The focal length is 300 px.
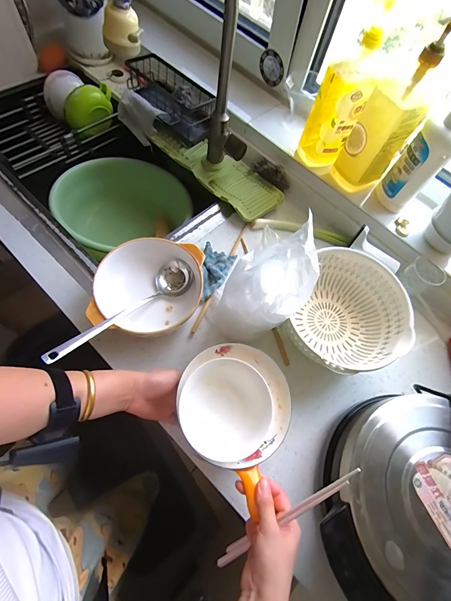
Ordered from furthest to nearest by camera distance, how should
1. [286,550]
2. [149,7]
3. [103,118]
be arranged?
[149,7]
[103,118]
[286,550]

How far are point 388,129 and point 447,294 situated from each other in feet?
1.239

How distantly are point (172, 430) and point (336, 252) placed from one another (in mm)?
437

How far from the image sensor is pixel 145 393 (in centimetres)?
43.0

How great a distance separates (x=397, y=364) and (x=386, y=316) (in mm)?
104

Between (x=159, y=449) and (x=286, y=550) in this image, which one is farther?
(x=159, y=449)

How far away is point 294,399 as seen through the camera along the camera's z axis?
54.6cm

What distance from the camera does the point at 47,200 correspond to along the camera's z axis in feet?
2.485

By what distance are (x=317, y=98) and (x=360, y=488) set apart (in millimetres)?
692

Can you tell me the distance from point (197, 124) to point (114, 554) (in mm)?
908

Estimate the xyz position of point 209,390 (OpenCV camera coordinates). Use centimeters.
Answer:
(-2.3, 13.1, 43.6)

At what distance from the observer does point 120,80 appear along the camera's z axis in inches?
32.84

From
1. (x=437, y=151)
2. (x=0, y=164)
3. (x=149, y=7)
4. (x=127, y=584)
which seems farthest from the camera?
(x=127, y=584)

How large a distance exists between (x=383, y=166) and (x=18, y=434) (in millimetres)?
767

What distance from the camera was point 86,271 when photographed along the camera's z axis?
605mm

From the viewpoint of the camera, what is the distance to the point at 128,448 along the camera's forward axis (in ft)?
3.862

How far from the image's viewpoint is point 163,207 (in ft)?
3.170

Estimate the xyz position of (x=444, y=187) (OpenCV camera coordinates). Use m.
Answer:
(0.441, -0.228, 0.607)

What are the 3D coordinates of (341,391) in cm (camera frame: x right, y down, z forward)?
(21.7, 17.1, 56.6)

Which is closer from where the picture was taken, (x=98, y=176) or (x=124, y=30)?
(x=124, y=30)

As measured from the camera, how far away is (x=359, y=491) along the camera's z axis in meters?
0.402

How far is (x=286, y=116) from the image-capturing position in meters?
0.756

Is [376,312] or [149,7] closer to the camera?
[376,312]
